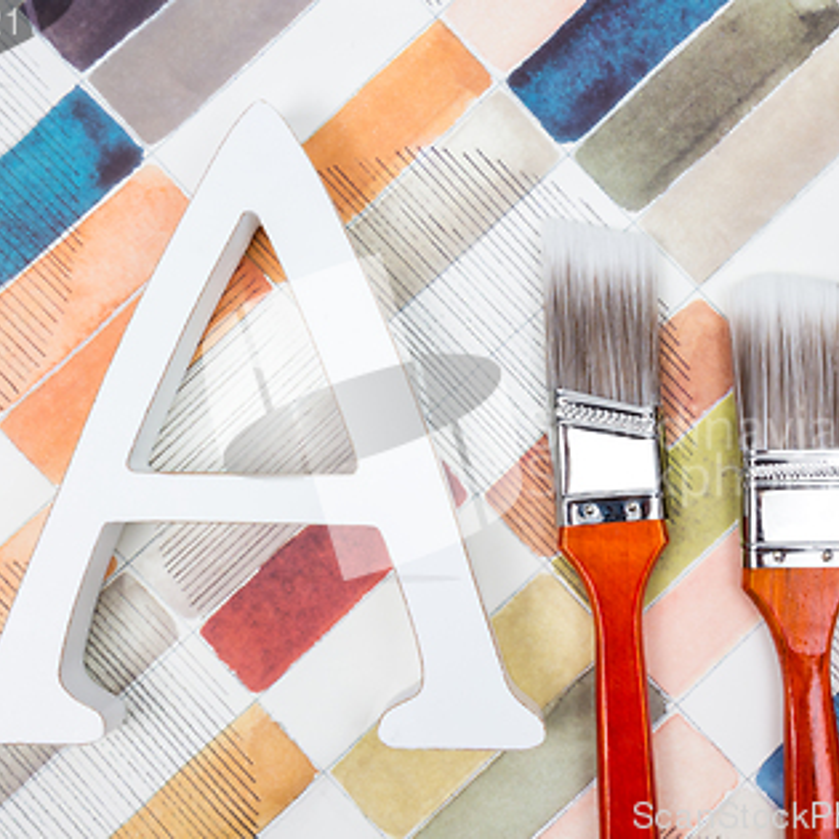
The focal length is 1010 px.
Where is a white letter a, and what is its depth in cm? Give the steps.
Location: (142, 494)
Edges: (110, 728), (286, 126)
Size in pixels = sqrt((286 - 110)**2 + (728 - 126)**2) = 627 px
Physical size ~ 20.4 cm
Depth = focal length * physical size / size in pixels = 1010 * 20.4 / 627 = 32.9 cm
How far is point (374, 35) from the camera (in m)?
0.354
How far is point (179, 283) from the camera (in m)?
0.331
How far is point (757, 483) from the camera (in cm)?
33.0
